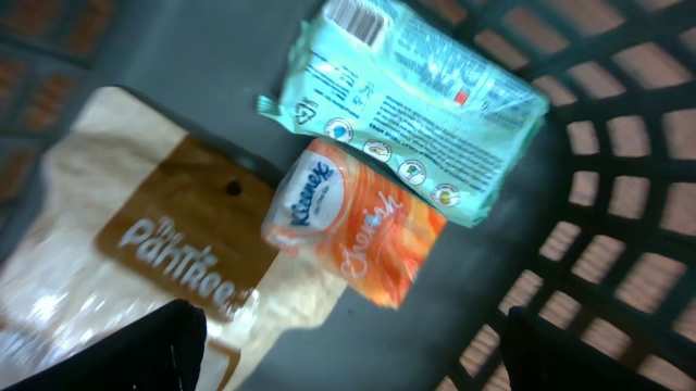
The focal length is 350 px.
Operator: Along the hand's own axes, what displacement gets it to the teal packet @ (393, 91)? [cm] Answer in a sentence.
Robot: In the end effector's frame, the offset from the fingertips to the teal packet @ (393, 91) is 1.8 cm right, 4.8 cm up and 7.5 cm forward.
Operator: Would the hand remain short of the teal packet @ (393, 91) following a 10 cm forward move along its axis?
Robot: No.
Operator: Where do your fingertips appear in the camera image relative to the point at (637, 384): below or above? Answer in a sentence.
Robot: In the camera image, the fingertips are above the point at (637, 384).
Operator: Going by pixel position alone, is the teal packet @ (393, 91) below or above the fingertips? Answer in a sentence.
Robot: The teal packet @ (393, 91) appears above the fingertips in the shot.
